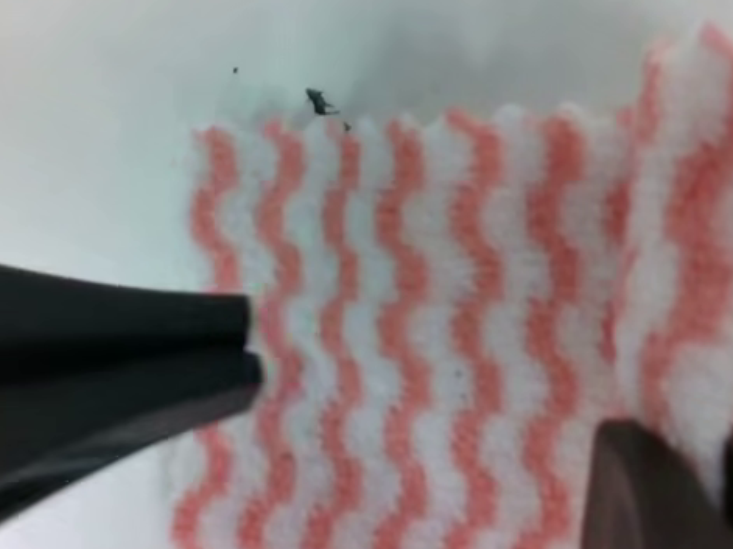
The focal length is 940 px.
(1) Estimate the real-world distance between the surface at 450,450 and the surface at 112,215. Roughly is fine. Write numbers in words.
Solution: ten centimetres
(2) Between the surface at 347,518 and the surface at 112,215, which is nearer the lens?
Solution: the surface at 347,518
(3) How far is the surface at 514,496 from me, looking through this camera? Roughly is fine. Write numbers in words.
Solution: fifteen centimetres
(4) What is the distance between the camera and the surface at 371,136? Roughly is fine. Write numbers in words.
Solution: sixteen centimetres
